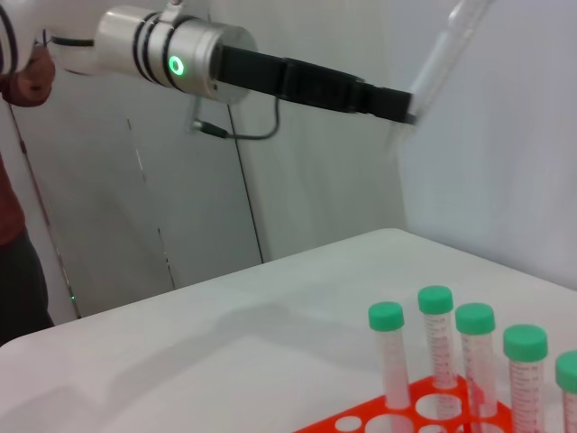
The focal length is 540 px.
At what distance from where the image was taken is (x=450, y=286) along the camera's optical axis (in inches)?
24.52

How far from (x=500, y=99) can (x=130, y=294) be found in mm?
1455

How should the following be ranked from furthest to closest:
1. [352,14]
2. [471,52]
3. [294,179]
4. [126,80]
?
[126,80] > [294,179] > [352,14] > [471,52]

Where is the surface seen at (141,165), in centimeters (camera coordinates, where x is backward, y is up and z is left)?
(-169.3, 16.3, 47.4)

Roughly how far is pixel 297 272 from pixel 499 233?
10.35 inches

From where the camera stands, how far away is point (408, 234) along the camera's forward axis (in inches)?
32.44

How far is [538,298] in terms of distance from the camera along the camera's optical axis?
0.564 m

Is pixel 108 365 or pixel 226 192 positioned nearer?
pixel 108 365

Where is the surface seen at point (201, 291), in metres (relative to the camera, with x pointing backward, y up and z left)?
(-0.727, -0.098, 0.124)

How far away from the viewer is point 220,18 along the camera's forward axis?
1586 mm

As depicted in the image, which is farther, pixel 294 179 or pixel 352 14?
pixel 294 179

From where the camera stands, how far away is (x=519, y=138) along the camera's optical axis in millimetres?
592

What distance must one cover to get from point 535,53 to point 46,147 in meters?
1.444

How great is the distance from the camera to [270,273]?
2.471ft

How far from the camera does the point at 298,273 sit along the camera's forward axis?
2.417ft

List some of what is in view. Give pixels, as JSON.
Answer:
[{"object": "slim clear tube", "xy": [442, 59]}]

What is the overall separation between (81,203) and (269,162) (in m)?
0.604

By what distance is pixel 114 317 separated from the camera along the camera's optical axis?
2.259ft
